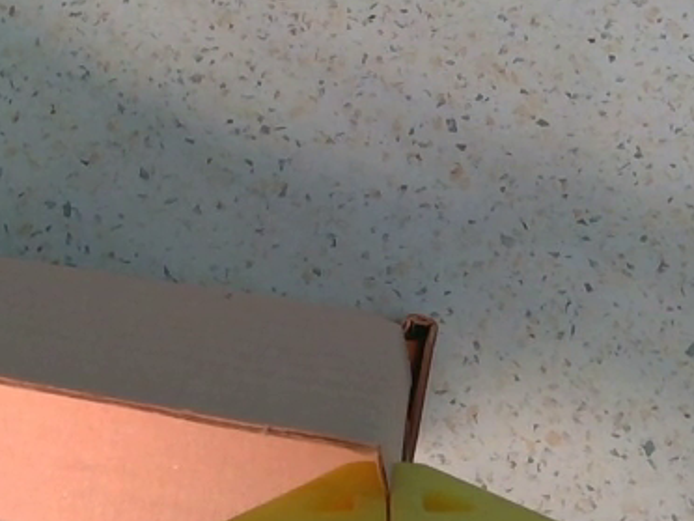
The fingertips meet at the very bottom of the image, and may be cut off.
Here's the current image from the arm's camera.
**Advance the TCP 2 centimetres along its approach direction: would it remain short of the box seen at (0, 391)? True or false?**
False.

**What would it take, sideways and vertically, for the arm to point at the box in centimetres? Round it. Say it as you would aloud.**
Left: five centimetres; up: one centimetre.

